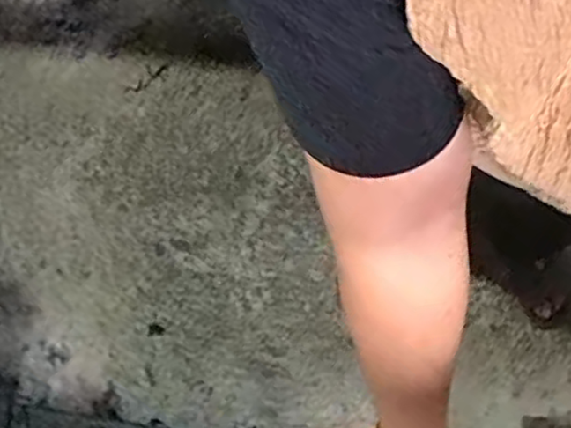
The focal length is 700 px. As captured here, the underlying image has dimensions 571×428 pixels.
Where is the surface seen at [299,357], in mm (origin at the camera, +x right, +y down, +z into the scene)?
(31, 255, 1300)

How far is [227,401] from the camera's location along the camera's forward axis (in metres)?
1.292

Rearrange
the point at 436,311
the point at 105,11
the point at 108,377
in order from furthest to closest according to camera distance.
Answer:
the point at 105,11, the point at 108,377, the point at 436,311

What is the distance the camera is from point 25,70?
1493mm

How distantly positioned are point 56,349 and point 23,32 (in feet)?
2.123

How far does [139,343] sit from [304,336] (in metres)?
0.302

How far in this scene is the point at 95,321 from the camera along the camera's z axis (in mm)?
1381

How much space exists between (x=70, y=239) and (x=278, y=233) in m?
0.404

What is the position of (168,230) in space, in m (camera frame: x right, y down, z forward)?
(-0.217, 0.026, 1.389)

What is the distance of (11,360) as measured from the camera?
1368 millimetres

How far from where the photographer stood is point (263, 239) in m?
1.360

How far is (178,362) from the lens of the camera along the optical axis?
133.1cm

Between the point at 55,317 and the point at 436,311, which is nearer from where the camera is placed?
the point at 436,311

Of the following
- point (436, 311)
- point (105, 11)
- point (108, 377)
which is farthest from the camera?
point (105, 11)

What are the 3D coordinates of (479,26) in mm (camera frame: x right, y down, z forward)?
(60, -58, 205)

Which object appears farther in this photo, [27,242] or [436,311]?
[27,242]

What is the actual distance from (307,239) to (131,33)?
0.575 meters

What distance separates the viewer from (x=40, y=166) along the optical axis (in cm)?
146.0

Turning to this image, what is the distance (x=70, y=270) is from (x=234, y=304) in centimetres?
32.6

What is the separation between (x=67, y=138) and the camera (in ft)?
4.792

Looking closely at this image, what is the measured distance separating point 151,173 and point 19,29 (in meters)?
0.425

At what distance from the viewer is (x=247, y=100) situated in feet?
4.650
